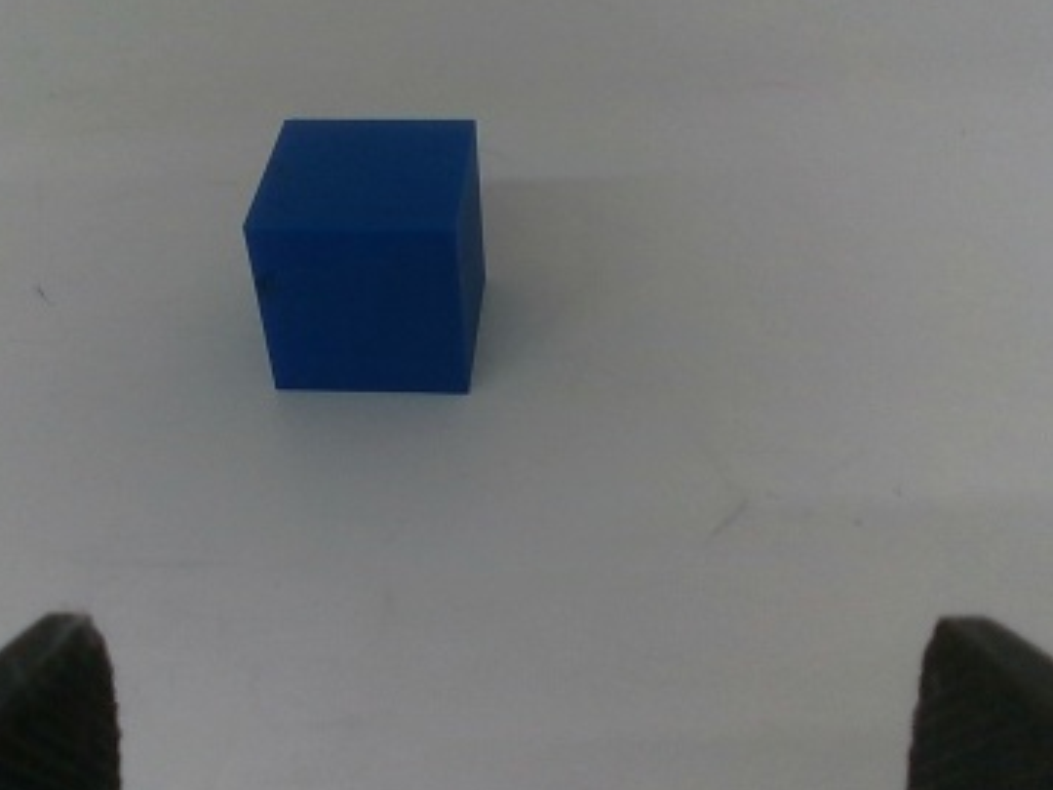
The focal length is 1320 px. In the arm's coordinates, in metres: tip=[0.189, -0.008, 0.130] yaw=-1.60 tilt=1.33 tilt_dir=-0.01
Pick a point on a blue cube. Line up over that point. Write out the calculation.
Blue cube: at (364, 256)
Spot straight below the gripper: below the image
Gap right in the image: about -0.031 m
Gap up in the image: about 0.191 m
Image right, in the arm's axes = (cos(yaw), sin(yaw)) = (cos(-1.60), sin(-1.60)) = (-0.029, -1.000)
Image up, in the arm's axes = (-sin(yaw), cos(yaw)) = (1.000, -0.029)
Move = gap right * image right + gap up * image up = -0.031 * (-0.029, -1.000) + 0.191 * (1.000, -0.029) = (0.192, 0.025) m
New position = tip + move = (0.189, -0.008) + (0.192, 0.025) = (0.381, 0.017) m
Length of the move = sqrt(0.192^2 + 0.025^2) = 0.194 m
Already lined up (within 0.02 m)? 0.194 >= 0.02, so no
